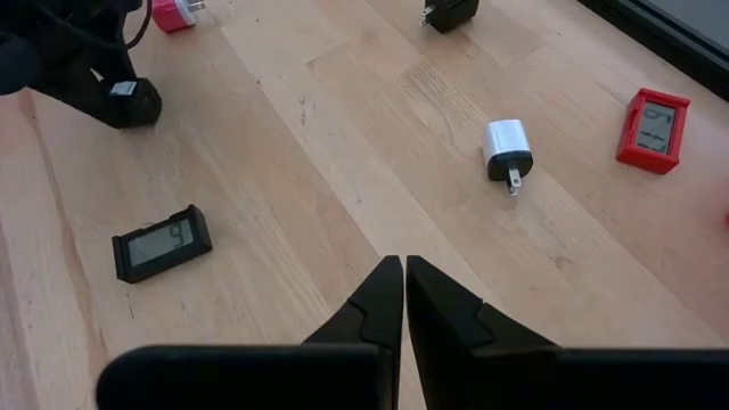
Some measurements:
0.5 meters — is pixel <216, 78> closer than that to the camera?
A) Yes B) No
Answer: A)
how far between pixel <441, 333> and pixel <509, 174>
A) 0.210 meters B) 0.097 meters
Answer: A)
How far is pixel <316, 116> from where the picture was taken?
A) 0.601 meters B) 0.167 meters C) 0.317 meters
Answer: C)
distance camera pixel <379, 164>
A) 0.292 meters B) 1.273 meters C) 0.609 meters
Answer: A)
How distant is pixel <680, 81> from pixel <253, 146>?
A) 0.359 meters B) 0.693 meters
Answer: A)
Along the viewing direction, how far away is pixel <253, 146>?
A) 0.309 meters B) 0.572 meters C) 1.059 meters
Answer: A)
